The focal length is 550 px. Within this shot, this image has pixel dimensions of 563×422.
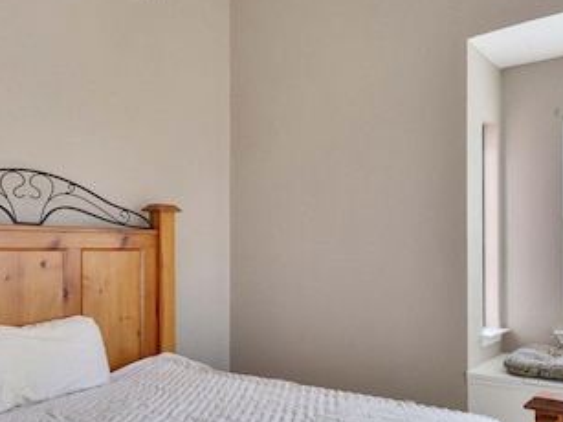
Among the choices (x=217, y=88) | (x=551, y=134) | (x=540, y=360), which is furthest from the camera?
(x=217, y=88)

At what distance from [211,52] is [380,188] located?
1552mm

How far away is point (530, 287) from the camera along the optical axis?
10.7 feet

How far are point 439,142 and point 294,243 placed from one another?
1.12m

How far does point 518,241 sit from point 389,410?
5.87ft

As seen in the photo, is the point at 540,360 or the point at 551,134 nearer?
the point at 540,360

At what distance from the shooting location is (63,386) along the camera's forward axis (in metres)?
2.38

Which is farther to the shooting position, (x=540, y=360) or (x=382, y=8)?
(x=382, y=8)

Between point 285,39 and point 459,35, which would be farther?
point 285,39

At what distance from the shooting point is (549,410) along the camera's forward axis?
1.86m

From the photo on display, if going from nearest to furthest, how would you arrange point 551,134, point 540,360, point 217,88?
point 540,360 < point 551,134 < point 217,88

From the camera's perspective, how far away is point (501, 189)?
3.41 meters

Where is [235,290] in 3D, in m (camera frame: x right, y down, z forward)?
(-0.31, 0.56, 3.81)

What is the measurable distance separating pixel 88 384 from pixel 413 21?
2.58 metres

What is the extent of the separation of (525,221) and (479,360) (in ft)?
3.09

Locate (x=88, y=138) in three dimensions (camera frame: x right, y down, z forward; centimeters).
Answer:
(-104, -39, 309)

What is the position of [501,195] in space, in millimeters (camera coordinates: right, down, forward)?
(1405, -95, 3409)

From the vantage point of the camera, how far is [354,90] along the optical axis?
3369mm

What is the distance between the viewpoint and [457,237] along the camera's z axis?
292 centimetres

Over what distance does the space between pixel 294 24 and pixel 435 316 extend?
207 centimetres

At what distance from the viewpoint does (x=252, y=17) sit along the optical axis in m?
3.89

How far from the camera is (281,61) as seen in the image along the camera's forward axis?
370cm

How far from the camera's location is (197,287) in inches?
142
